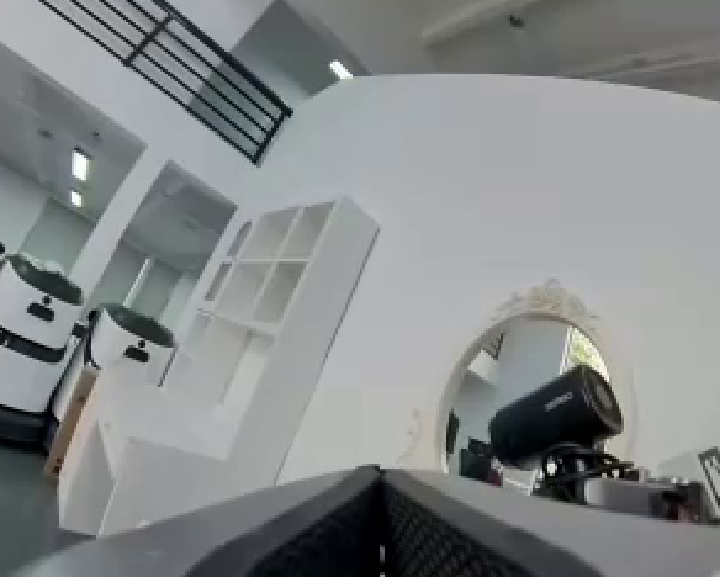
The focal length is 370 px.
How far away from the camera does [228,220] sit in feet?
13.40

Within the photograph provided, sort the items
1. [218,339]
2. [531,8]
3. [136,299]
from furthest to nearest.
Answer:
[136,299] → [531,8] → [218,339]

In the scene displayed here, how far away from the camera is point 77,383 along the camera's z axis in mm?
1813

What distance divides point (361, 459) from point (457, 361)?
475 mm

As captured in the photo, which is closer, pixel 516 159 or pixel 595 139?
pixel 595 139

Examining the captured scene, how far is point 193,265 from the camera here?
7693mm

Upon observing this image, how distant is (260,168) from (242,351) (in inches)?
85.56

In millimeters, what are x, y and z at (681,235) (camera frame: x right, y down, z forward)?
(854, -140, 799)

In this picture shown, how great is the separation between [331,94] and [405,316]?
272.6 cm

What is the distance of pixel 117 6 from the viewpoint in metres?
2.63

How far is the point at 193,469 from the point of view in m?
1.17

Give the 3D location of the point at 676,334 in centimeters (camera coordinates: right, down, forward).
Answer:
(74.8, 11.0, 71.9)

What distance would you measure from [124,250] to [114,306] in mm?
6438

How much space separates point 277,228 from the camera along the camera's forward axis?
2094mm

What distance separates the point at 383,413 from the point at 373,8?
546.0cm

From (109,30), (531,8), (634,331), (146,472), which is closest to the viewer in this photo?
(634,331)

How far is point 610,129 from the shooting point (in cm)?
110.1

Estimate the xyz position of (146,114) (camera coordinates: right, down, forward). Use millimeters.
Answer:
(-1888, -1534, 2858)

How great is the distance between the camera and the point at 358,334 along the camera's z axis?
58.62 inches

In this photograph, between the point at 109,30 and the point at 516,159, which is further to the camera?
the point at 109,30

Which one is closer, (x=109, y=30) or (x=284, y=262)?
(x=284, y=262)

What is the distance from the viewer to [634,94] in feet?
3.57

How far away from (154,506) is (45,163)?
21.732 feet
